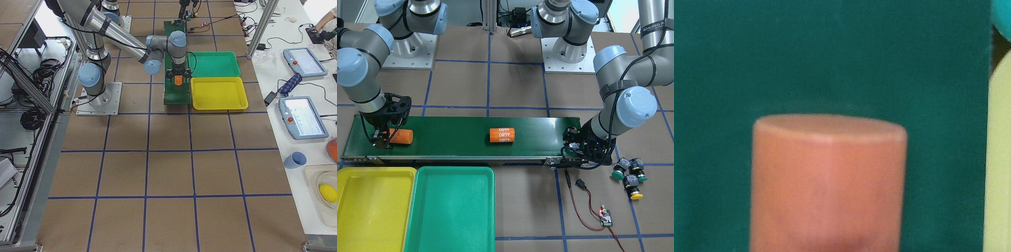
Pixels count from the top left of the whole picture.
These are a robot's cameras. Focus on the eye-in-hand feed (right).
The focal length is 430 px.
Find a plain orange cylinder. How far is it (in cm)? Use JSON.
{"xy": [824, 219], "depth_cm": 12.6}
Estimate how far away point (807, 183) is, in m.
0.126
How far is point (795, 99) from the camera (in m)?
0.147
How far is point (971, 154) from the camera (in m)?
0.152
